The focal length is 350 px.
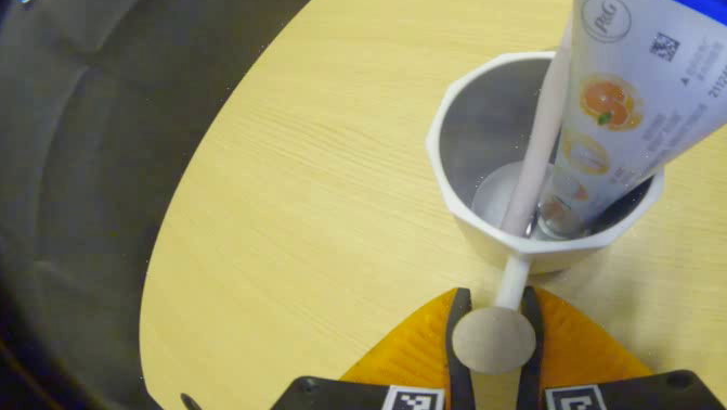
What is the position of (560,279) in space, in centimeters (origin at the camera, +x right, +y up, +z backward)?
(11.5, -5.7, -18.2)

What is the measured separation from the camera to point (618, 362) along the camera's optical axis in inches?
2.76

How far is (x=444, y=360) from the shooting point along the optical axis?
0.094 m

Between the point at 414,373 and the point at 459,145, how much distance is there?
109 millimetres

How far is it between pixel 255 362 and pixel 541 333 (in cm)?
26.7

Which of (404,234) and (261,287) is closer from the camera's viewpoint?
(404,234)

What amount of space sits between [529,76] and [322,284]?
0.218 m

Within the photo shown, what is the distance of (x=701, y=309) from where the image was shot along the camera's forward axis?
0.415ft

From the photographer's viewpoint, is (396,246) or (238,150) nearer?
(396,246)

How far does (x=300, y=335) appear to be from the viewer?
0.259 m

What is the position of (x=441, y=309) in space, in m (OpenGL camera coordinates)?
(0.027, -0.047, -0.127)

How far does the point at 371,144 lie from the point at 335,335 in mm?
173

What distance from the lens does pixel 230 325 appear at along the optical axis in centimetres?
29.8

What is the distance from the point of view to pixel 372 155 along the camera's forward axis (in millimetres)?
275

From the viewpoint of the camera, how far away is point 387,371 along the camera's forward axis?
9.1 centimetres

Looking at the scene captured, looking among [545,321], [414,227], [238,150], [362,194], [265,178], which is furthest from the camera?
[238,150]

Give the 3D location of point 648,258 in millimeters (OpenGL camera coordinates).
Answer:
(167, -48, -155)

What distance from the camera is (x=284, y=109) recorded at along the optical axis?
1.144 ft

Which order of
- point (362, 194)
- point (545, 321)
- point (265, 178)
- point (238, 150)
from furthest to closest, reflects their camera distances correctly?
point (238, 150)
point (265, 178)
point (362, 194)
point (545, 321)

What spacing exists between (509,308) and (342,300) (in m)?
0.157

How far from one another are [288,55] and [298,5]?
0.488ft

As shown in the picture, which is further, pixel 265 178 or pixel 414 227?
pixel 265 178

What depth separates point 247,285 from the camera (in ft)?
0.981
